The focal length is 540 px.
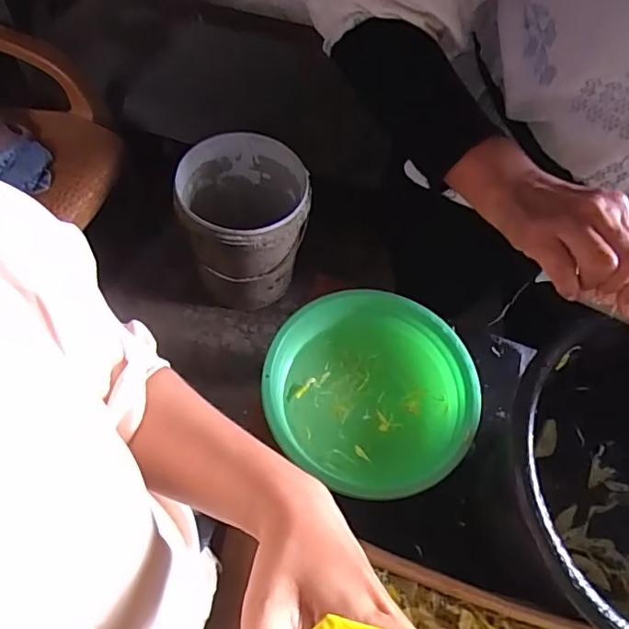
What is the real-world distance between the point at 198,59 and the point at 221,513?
117.9 centimetres

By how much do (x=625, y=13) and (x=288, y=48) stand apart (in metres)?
0.836

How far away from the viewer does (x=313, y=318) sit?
0.615 meters

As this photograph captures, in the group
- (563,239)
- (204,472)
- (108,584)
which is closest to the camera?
(108,584)

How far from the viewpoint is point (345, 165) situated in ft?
4.413

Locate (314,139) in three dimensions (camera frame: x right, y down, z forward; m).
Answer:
(0.001, -0.426, 1.311)

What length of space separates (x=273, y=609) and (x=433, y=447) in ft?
1.304

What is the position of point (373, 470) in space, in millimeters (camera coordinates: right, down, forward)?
(64, 167, 578)

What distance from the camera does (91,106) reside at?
1361 millimetres

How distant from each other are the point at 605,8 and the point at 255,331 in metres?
1.109

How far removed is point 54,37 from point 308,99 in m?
0.623

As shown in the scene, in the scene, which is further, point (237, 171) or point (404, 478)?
point (237, 171)

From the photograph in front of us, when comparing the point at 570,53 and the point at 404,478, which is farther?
the point at 404,478

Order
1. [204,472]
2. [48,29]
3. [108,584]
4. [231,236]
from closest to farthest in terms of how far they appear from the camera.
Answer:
[108,584] → [204,472] → [231,236] → [48,29]

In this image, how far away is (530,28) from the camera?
462 millimetres

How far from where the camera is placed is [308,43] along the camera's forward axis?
106.7 cm

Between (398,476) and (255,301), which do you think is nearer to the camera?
(398,476)

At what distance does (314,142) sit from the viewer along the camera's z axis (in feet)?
4.344

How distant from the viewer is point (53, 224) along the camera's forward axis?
278mm

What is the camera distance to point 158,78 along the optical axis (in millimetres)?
1300

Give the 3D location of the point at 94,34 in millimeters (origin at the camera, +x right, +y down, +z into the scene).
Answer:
(-506, -643, 1238)

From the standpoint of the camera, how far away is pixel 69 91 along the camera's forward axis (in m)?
1.279

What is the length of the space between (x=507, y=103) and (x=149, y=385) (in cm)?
40.5
